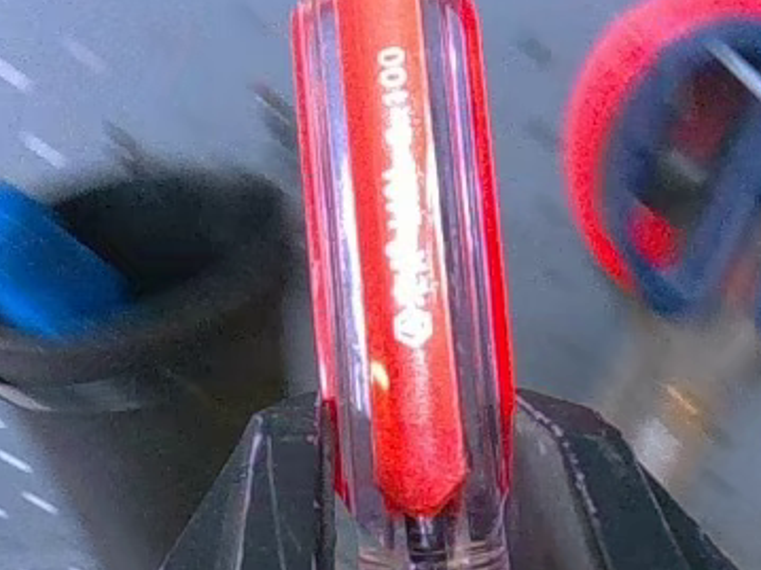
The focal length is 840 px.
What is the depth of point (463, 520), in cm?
9.2
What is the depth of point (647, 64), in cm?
22.8
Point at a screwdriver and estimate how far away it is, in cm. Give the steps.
Pixel: (393, 111)
Edge pixels: (321, 388), (511, 372)
Span in the image = sqrt((511 - 321)^2 + (388 - 372)^2) = 191 px
Actual span ≈ 2.2 cm
Depth = focal length * actual span / span in the image = 840 * 2.2 / 191 = 9.7 cm
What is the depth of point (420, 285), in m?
0.09
